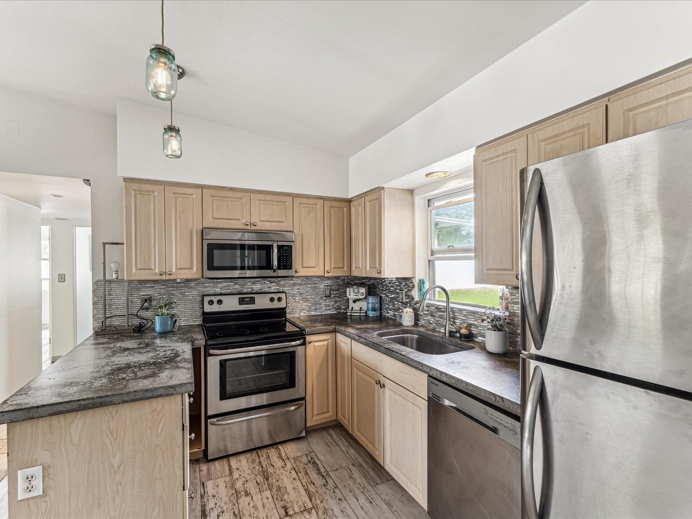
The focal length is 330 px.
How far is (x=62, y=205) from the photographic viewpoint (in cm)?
271

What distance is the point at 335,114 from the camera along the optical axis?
2424 mm

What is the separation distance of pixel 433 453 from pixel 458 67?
6.73 ft

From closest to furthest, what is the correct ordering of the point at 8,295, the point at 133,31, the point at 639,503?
the point at 639,503, the point at 133,31, the point at 8,295

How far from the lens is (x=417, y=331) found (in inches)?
102

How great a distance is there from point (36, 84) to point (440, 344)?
3.44 meters

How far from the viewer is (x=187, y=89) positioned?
225 cm

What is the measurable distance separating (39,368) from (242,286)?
1691 millimetres

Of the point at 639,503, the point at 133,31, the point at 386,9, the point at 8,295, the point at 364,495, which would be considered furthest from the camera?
the point at 8,295

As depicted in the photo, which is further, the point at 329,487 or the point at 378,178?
the point at 378,178

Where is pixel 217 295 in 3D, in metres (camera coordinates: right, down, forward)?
(-1.15, 0.32, 2.95)

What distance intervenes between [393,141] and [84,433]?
2515 mm

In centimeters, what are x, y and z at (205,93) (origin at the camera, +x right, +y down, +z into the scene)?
(-98, -115, 228)

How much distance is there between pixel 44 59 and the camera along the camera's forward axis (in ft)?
6.69

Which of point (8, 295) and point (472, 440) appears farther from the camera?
point (8, 295)

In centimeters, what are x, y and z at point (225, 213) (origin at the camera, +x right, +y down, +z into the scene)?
(-103, -39, 280)

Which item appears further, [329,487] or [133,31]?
[329,487]

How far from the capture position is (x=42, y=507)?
49.4 inches

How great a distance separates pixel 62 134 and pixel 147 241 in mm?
1117

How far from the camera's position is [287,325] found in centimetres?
294

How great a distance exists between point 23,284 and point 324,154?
2732mm

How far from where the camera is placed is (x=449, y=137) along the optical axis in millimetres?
2018

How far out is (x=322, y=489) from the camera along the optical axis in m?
2.12
